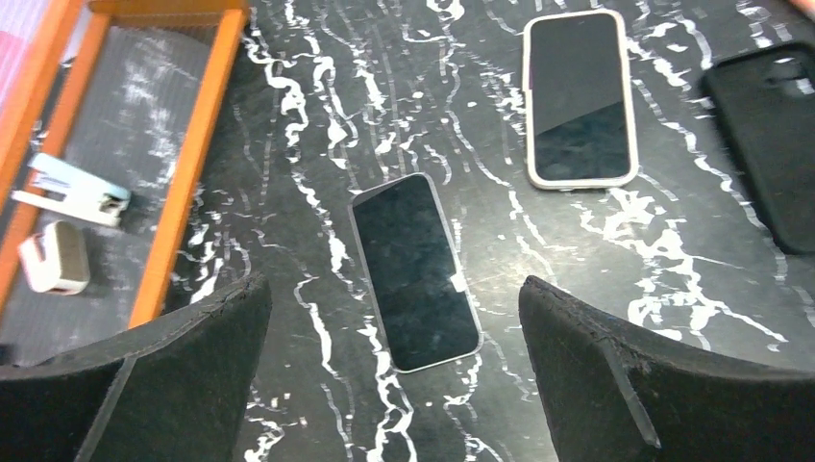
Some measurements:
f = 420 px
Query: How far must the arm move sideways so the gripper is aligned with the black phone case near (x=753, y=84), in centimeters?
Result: 26.4 cm right
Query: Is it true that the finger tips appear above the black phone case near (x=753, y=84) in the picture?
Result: no
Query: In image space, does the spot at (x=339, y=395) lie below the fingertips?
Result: yes
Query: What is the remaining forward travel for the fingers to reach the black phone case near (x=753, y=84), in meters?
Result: 0.198 m
